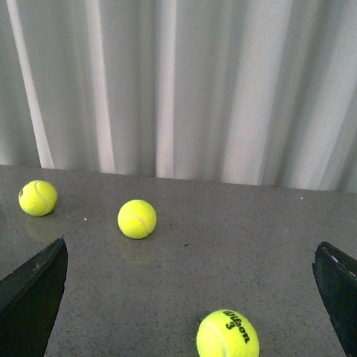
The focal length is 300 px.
How far is pixel (19, 341) from me, looking through this camera? -> 7.0 cm
Compute the norm of the vector from pixel (307, 210) to pixel (19, 341). -> 63.8 cm
Guess how far pixel (354, 11) is from the lens. -> 52.8 cm
Measure how much further back pixel (104, 135) is relative to pixel (179, 71). -> 9.8 cm
